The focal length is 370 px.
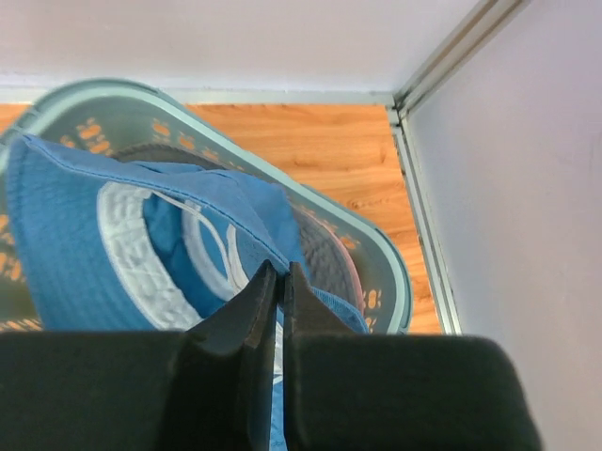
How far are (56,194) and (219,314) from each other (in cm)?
16.1

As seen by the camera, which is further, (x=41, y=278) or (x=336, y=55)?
(x=336, y=55)

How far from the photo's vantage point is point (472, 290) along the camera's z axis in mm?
487

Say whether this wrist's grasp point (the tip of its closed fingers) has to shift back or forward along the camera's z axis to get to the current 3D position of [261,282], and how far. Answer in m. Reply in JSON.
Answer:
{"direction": "back", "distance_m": 0.032}

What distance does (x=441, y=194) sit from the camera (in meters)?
0.532

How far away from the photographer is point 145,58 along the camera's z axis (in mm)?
410

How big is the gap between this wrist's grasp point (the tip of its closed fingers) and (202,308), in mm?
78

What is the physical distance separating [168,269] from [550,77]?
407mm

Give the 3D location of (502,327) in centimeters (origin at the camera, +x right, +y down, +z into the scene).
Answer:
(25.2, 12.9, 44.8)

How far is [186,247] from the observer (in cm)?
21.1

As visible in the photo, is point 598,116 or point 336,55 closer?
point 598,116

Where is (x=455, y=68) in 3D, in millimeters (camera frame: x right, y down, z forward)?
(209, -206, 482)

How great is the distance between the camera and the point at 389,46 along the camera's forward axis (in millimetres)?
465

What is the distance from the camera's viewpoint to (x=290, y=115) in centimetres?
49.5

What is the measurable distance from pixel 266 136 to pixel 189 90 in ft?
0.369

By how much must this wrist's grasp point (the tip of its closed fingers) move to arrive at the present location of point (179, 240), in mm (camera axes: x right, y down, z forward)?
(-63, -10, 63)

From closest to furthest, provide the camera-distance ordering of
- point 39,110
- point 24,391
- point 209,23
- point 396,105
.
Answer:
1. point 24,391
2. point 39,110
3. point 209,23
4. point 396,105

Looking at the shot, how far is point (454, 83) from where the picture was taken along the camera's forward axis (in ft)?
1.615

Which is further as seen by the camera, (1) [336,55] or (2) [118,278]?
(1) [336,55]

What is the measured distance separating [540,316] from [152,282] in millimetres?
406

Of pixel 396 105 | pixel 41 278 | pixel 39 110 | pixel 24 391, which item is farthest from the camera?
pixel 396 105

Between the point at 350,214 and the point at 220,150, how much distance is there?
0.367ft

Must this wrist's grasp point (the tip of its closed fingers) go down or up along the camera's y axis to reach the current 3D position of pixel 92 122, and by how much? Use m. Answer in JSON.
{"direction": "up", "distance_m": 0.093}

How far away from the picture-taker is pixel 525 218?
0.408 meters

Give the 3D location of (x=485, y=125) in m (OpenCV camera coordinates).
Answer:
(0.232, -0.121, 0.450)

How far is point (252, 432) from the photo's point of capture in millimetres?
71

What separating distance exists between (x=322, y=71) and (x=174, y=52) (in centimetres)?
19.1
